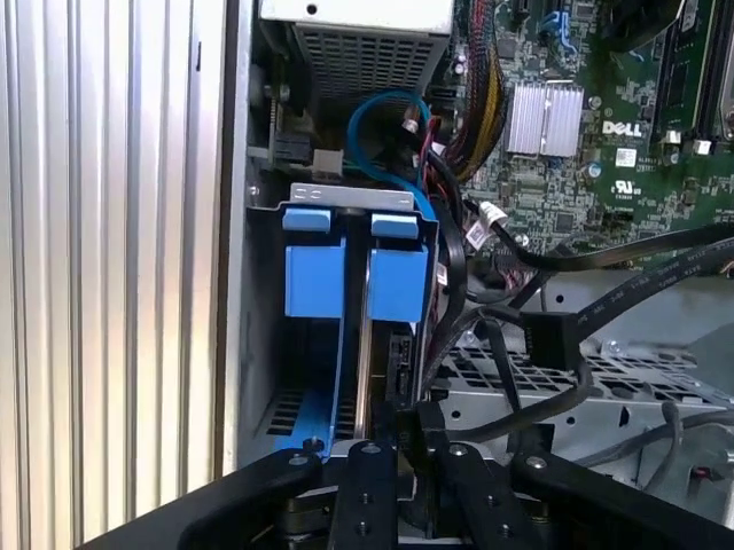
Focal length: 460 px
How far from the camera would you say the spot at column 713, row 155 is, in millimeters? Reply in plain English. Along the camera's viewing axis, the spot at column 713, row 155 is 296 mm out.
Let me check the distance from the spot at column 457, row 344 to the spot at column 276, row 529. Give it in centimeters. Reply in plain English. The direct distance between the spot at column 457, row 344 and the spot at column 276, row 529 works out to 22.3 cm.
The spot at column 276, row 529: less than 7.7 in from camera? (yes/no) Yes.
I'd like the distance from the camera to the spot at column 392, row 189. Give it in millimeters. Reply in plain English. In this image, the depth of the spot at column 392, row 189 is roughly 217 mm.
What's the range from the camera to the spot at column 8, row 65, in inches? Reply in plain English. From the lens, the spot at column 8, row 65 is about 11.7 in away.
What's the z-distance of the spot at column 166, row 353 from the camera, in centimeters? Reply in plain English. From the viewpoint of this photo, the spot at column 166, row 353 is 32.7 cm away.
